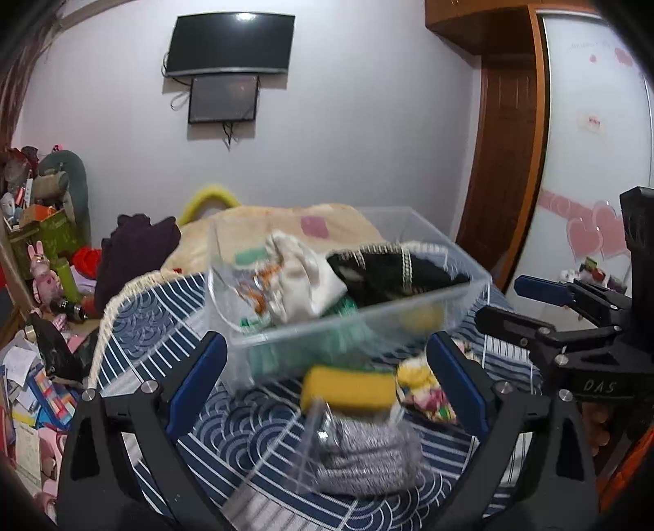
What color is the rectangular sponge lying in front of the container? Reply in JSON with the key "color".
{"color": "yellow"}

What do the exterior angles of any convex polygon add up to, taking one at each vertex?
They add up to 360 degrees.

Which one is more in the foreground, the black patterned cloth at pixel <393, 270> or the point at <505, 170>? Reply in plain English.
Pretty sure it's the black patterned cloth at pixel <393, 270>.

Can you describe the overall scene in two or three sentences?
A clear plastic bin holding various cloths sits on a blue and white patterned cover, with a sponge and a bagged silvery-grey item in front of it. Black gripper arms with blue pads reach in from both sides. Behind are a pale wall with mounted screens, a cluttered pile of toys and papers on the left, and a wooden-framed door or wardrobe with pink hearts on the right.

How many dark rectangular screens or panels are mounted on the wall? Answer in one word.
Two

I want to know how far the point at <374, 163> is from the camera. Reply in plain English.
About 169.6 cm.

